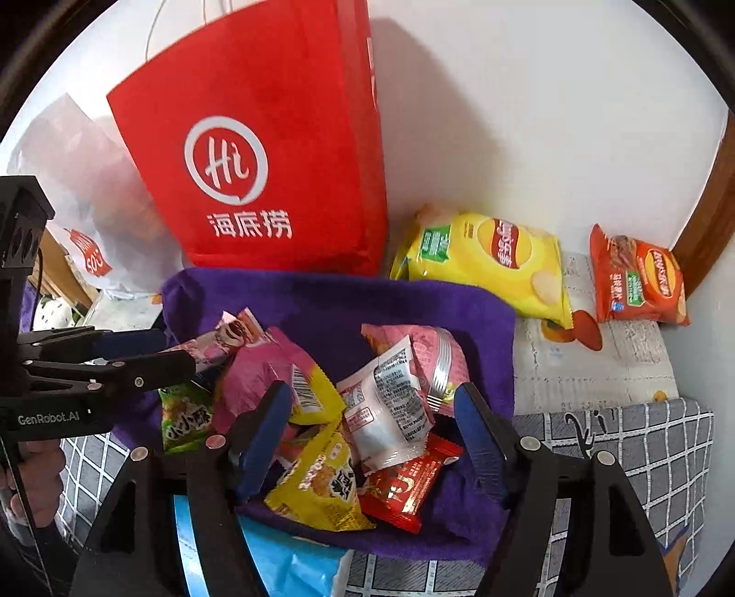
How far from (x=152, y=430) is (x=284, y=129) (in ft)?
0.92

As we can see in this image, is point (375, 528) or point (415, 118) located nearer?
point (375, 528)

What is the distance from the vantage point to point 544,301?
0.23 meters

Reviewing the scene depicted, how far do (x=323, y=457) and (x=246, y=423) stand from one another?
65 mm

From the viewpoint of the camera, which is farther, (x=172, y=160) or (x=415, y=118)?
(x=415, y=118)

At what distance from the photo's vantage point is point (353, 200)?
0.19 m

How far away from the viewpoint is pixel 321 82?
0.401ft

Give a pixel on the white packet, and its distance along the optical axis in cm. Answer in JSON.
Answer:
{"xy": [391, 404], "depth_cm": 16.2}

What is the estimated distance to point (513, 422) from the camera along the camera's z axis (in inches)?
7.44

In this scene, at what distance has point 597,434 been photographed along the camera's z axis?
167 mm

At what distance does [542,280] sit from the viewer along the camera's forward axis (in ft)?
0.79

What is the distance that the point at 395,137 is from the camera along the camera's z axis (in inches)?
9.72

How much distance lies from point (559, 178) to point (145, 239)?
488mm

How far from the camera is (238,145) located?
165 millimetres

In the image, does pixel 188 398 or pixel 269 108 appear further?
pixel 188 398

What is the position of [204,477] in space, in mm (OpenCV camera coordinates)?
(-45, 44, 55)

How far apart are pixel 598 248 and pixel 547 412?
0.723 feet

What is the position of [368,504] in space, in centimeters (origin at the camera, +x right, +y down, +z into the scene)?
(-0.3, 12.3, 15.2)
